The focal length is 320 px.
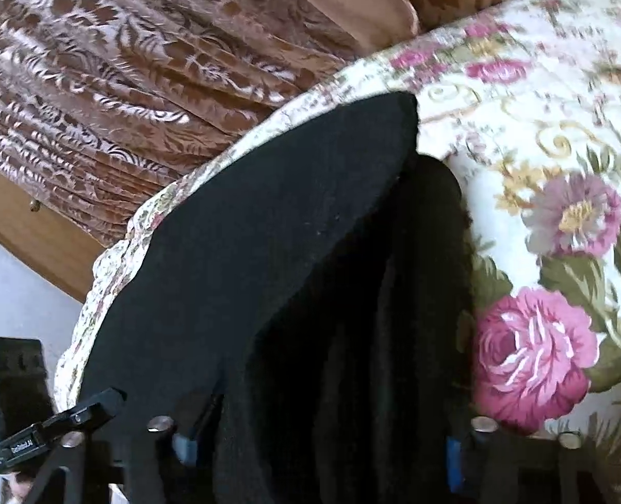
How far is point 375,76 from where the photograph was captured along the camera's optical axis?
13.44 inches

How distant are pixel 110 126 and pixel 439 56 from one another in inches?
25.86

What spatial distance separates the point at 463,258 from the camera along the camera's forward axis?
0.132m

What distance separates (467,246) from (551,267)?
4.4cm

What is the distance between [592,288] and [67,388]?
2.688 feet

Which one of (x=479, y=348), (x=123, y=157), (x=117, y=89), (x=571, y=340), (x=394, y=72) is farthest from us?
(x=123, y=157)

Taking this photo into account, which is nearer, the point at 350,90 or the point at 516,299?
the point at 516,299

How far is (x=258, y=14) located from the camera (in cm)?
38.3

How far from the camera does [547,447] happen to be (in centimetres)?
5.5

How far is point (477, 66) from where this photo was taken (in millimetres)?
227

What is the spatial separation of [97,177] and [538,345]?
0.932m

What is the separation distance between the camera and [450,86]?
0.765ft

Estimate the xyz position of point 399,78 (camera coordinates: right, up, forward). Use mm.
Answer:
(95, 194, 301)

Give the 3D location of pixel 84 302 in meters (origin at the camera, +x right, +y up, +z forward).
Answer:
(-1.437, -0.287, 1.613)

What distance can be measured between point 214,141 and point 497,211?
0.615 meters

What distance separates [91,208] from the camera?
797 mm

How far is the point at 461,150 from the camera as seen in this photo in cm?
18.1

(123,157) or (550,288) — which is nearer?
(550,288)

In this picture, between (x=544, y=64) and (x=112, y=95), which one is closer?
(x=544, y=64)

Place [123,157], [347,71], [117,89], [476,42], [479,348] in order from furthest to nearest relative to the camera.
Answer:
1. [123,157]
2. [117,89]
3. [347,71]
4. [476,42]
5. [479,348]

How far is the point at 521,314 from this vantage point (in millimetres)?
103

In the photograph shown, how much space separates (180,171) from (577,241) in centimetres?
79.7

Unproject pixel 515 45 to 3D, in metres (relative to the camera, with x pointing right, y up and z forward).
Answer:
(0.197, 0.210, 0.212)
